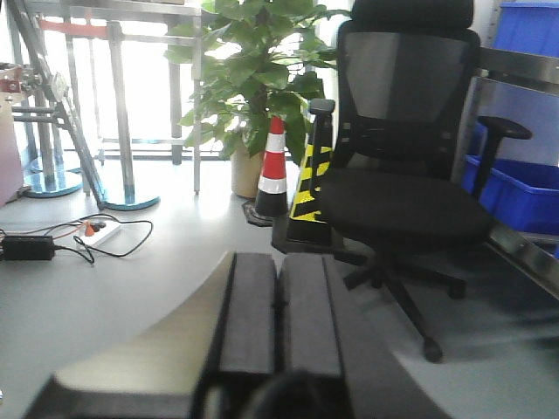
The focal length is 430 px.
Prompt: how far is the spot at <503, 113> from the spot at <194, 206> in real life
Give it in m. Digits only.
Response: 1.47

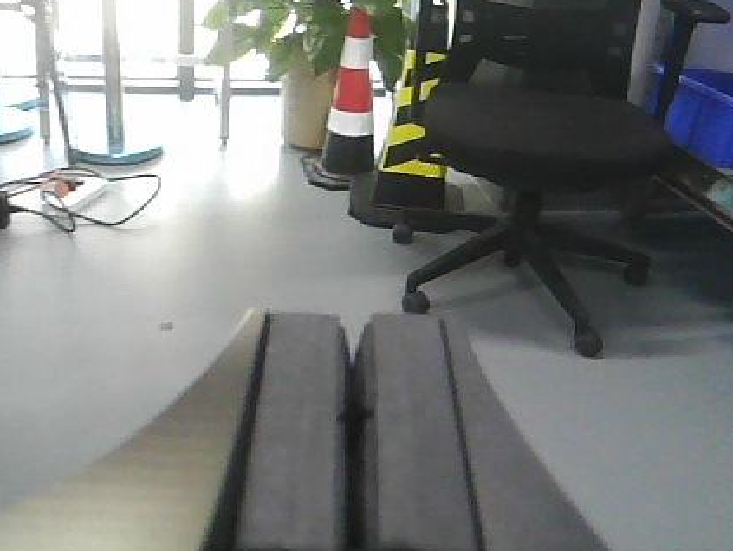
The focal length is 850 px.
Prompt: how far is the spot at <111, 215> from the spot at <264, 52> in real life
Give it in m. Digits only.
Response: 0.76

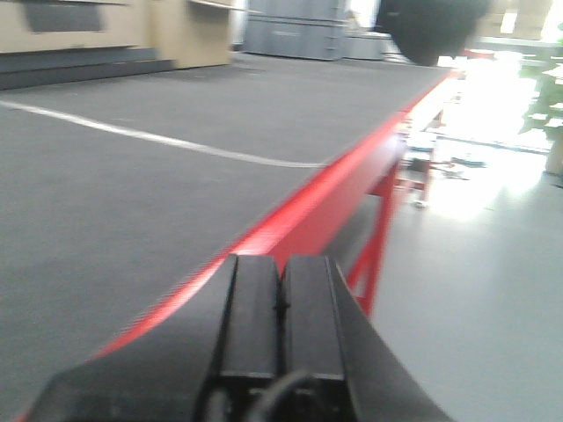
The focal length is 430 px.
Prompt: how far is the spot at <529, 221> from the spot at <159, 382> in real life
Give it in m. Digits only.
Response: 2.81

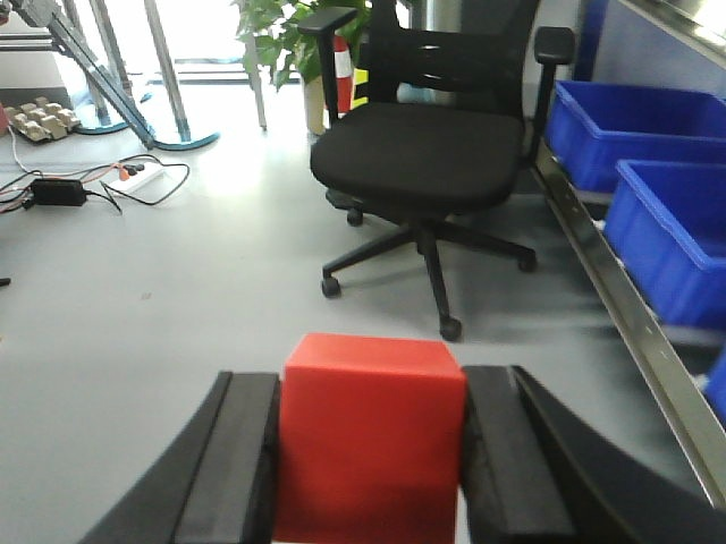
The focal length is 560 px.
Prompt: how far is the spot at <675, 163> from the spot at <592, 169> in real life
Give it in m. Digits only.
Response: 0.21

